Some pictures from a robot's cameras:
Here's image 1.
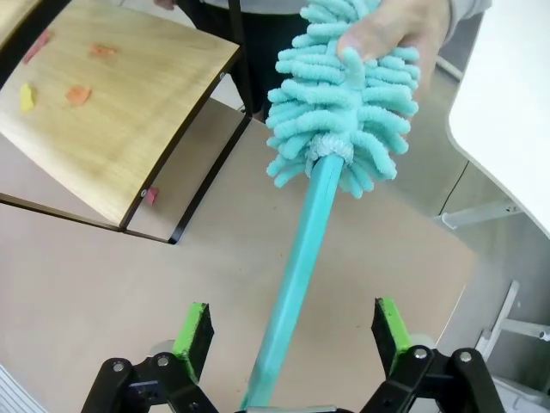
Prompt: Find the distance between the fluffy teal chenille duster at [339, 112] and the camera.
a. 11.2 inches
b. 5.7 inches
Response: b

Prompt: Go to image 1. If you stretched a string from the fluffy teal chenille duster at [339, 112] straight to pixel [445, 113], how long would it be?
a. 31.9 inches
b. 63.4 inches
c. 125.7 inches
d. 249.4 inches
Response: b

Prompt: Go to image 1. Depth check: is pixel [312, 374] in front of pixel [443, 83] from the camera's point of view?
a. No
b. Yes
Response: b

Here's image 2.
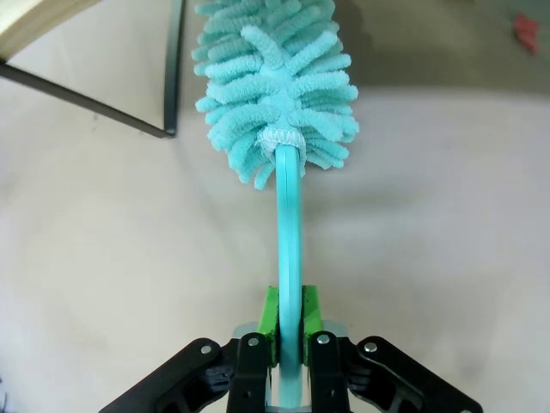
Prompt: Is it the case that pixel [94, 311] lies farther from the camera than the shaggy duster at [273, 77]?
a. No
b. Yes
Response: b

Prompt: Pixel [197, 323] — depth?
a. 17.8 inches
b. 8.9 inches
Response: b

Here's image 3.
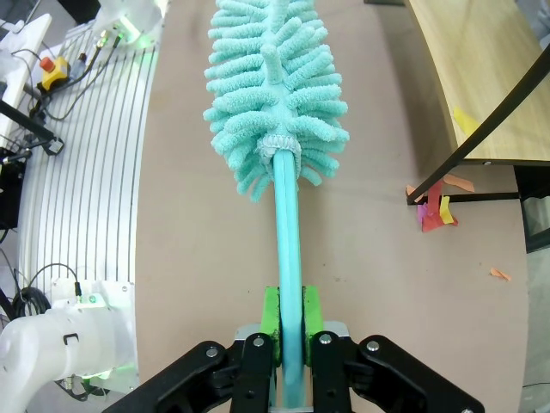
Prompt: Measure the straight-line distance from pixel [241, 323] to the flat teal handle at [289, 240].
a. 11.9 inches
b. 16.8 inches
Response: a

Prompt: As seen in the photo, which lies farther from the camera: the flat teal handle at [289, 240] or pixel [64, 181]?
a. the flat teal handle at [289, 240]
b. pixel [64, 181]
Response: b

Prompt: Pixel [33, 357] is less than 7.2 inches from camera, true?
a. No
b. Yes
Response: a

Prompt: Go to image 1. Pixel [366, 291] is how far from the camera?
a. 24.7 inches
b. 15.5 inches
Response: b

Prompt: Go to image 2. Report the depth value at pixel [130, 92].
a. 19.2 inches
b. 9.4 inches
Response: b

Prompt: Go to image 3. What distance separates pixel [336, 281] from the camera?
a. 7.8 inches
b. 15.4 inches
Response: b

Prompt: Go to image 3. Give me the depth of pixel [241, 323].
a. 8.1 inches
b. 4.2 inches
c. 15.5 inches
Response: c

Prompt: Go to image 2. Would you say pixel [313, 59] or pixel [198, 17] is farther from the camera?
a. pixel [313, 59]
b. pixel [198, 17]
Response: b

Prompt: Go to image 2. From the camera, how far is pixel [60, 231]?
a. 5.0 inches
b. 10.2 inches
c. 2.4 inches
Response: b

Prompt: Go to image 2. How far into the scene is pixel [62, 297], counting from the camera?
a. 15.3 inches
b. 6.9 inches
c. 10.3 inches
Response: c

